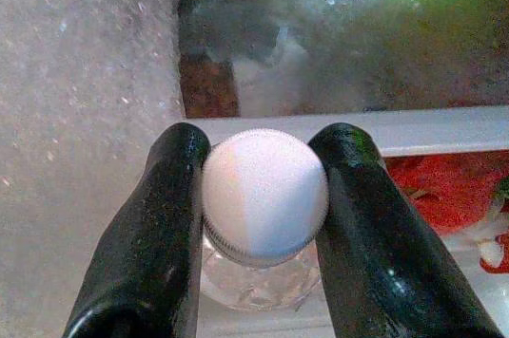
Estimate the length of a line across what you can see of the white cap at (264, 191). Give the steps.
True span ≈ 2.9 cm
Edges: (264, 129), (264, 266)
Apparent span = 266 − 129 = 137 px
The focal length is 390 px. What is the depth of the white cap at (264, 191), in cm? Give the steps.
Depth = focal length × true span / apparent span = 390 × 2.9 / 137 = 8.3 cm
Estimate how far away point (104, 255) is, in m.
0.061
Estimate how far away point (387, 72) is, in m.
0.388
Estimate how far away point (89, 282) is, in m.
0.059
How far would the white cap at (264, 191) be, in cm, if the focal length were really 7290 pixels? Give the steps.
Depth = focal length × true span / apparent span = 7290 × 2.9 / 137 = 154.3 cm
